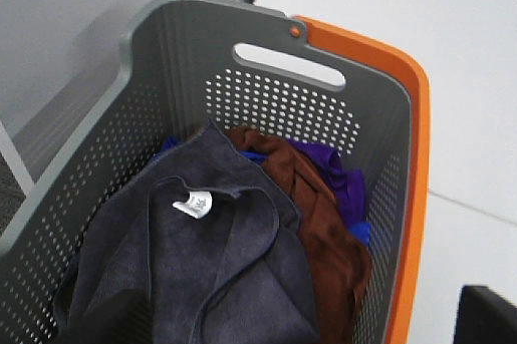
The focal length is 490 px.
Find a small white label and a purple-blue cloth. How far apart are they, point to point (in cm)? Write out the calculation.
Small white label: pixel (192, 206), depth ~ 43.0 cm
Purple-blue cloth: pixel (346, 189), depth ~ 55.7 cm
Difference in the image plane ~ 14.7 cm
Depth difference = 55.7 - 43.0 = 12.7 cm
Distance = sqrt(difference in the image plane**2 + depth difference**2) = sqrt(14.7**2 + 12.7**2) = 19.4 cm
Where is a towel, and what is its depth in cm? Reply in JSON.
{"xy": [208, 284], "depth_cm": 41.7}
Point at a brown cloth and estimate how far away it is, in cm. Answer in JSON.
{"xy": [318, 265], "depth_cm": 44.7}
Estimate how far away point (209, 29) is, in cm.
47.8
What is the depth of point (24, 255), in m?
0.349
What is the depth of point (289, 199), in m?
0.478
